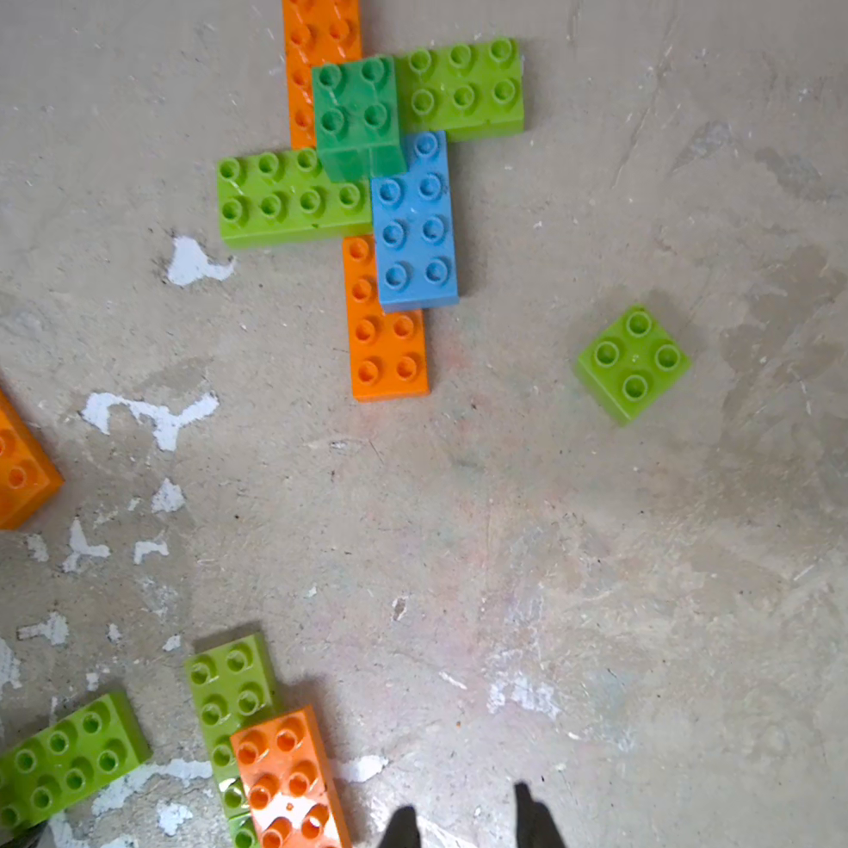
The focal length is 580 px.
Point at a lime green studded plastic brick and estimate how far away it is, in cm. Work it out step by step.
Pixel: (92, 748)
Opposite edges: (45, 729), (85, 797)
Apparent size = sqrt((85 - 45)^2 + (797 - 729)^2) = 79 px
True size: about 3.1 cm
Depth = focal length * true size / apparent size = 580 * 3.1 / 79 = 22.8 cm
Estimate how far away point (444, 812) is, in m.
0.243
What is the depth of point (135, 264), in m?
0.261
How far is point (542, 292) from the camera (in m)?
0.248
